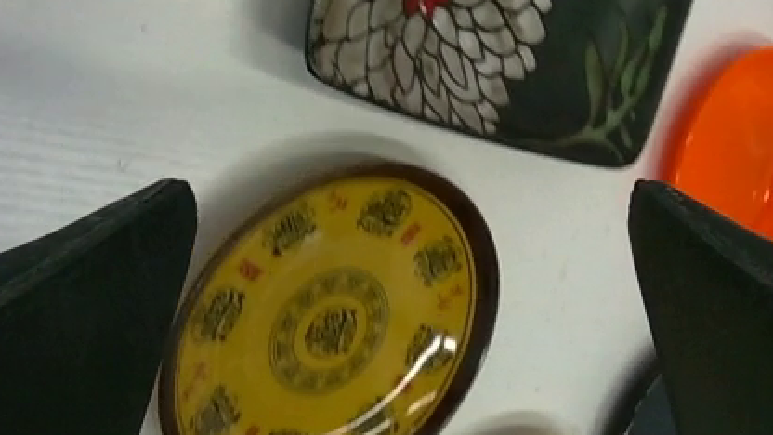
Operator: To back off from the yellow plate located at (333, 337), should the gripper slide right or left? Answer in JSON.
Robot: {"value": "right"}
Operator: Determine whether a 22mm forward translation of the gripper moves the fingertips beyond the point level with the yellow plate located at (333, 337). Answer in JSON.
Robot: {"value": false}
